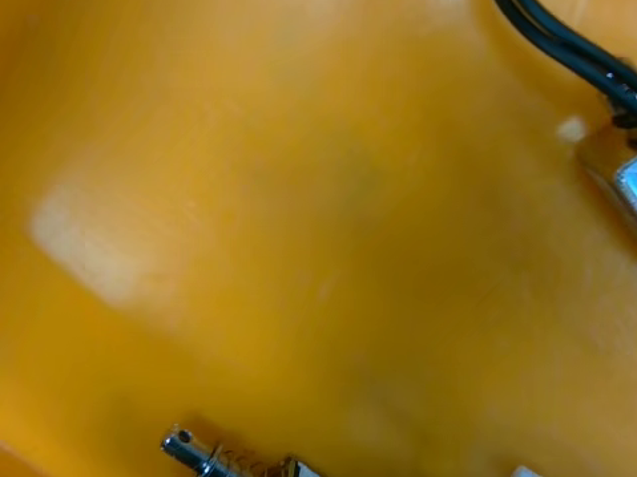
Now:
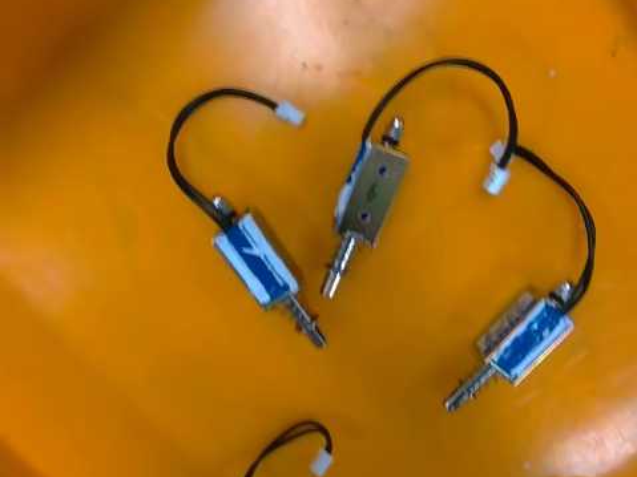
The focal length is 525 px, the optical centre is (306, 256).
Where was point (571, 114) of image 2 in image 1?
out of view
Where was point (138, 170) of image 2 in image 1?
[381, 33]
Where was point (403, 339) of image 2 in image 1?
out of view
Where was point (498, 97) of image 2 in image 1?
out of view
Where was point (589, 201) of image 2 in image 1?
out of view
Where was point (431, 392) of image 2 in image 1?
out of view
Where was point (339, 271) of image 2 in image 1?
out of view
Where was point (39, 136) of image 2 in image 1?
out of view
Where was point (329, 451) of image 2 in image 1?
out of view
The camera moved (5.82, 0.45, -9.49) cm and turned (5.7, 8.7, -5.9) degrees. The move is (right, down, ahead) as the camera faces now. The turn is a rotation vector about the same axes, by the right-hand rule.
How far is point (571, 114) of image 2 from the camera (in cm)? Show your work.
Same point in image 1: out of view, so can't triangulate
Estimated depth ≈ 16.9 cm
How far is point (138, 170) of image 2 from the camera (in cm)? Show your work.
Same point in image 1: (381, 33)
Lens distortion: small
With the camera's turn undone = (381, 33) rotated by (-5.7, -8.7, 5.9) degrees = (318, 99)
Disparity in x = 318 − 138 = 180 px
Pixels from centre = 318 − 306 = 12 px
Depth = (focal length × move right − pixels from centre × move ahead) ÷ disparity = (525 × 5.82 − 12 × (-9.49)) ÷ 180 = (3055.5 − (-113.88)) ÷ 180 = 3169.38 ÷ 180 = 17.6 cm
